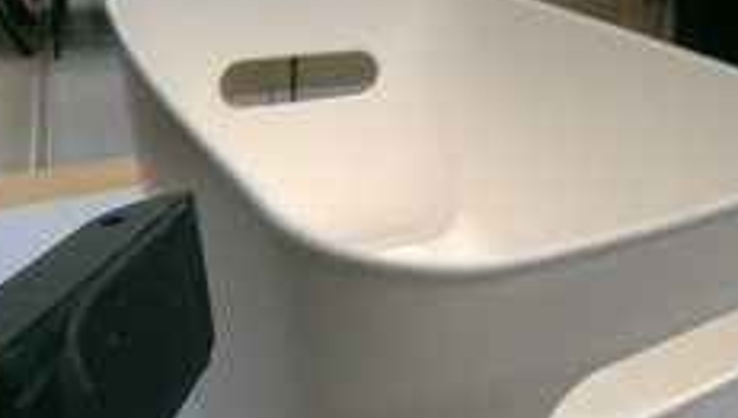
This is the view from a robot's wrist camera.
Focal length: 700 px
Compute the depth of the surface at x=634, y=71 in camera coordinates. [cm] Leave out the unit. 27.2
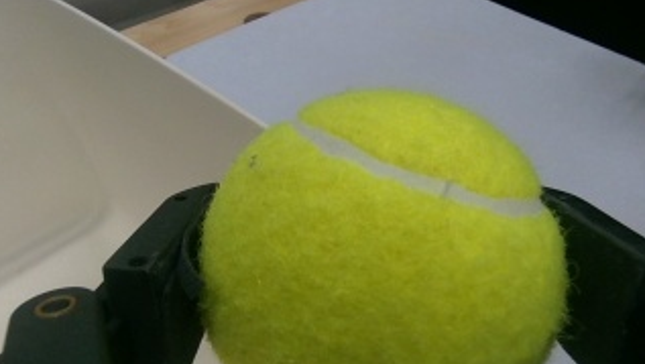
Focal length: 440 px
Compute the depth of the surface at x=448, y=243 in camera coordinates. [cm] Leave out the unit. 5.8
